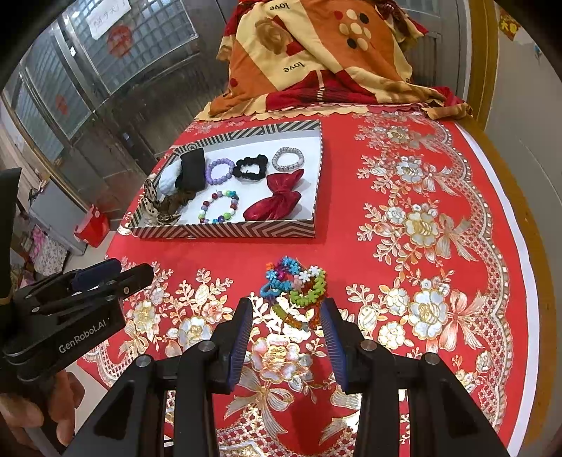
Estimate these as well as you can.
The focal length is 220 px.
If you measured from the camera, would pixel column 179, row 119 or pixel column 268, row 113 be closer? Pixel column 268, row 113.
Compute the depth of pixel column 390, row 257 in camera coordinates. ~8.9 in.
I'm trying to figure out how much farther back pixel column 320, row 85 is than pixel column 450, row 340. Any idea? ~11.5 in.
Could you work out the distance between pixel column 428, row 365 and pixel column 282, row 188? ~10.3 in.
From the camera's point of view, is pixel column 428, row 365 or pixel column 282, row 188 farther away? Pixel column 282, row 188.
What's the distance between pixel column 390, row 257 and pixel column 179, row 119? ~42.7 in.
